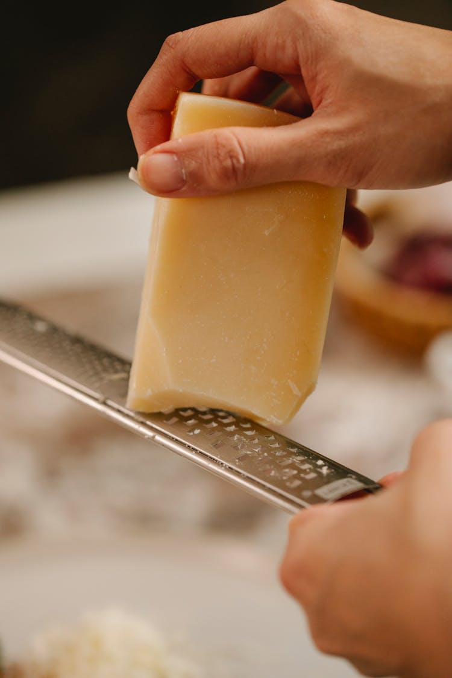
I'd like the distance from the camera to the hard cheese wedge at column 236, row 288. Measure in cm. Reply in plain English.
The depth of the hard cheese wedge at column 236, row 288 is 35.4 centimetres.
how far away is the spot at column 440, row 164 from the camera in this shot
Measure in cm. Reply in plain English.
The spot at column 440, row 164 lies at roughly 34.6 centimetres from the camera.
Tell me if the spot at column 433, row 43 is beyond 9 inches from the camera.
Yep
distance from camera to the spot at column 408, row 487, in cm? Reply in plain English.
The spot at column 408, row 487 has a depth from the camera of 28.3 centimetres.
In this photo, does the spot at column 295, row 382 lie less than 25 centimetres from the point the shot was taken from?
Nope
